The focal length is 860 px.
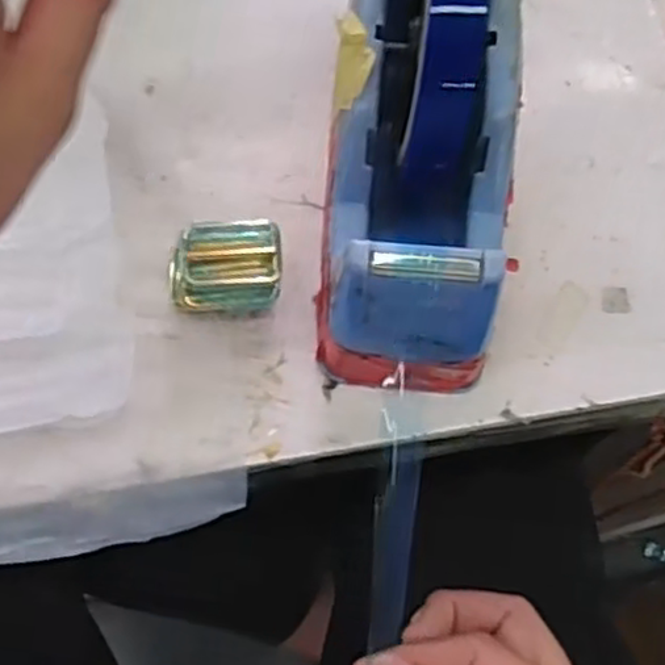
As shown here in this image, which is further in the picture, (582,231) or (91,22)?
(582,231)

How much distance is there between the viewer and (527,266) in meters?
0.412

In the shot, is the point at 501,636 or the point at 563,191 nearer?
the point at 501,636

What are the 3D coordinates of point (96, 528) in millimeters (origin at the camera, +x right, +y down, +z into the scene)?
(-104, 86, 366)

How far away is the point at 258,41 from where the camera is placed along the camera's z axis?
0.452m

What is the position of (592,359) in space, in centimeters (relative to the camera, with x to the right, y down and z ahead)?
(11.5, 1.2, 39.4)

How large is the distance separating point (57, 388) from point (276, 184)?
14.5cm

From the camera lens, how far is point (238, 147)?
429 millimetres

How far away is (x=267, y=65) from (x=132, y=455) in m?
0.216

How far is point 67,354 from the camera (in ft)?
1.238

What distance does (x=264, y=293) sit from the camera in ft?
1.246

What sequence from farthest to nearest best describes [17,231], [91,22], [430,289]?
[17,231]
[430,289]
[91,22]

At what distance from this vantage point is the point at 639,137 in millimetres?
432

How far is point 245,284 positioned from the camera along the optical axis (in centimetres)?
37.8

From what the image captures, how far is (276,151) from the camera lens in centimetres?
43.0

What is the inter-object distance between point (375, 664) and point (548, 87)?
290 mm

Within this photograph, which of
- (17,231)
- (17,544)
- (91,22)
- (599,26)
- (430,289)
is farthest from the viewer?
(599,26)

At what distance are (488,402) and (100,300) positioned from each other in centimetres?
18.1

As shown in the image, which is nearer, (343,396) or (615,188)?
(343,396)

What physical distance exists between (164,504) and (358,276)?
0.141 metres

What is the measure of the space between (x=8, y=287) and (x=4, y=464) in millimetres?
84

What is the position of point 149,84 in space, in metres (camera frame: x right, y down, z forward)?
(-0.094, -0.126, 0.432)

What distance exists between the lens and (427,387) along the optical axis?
1.223 feet
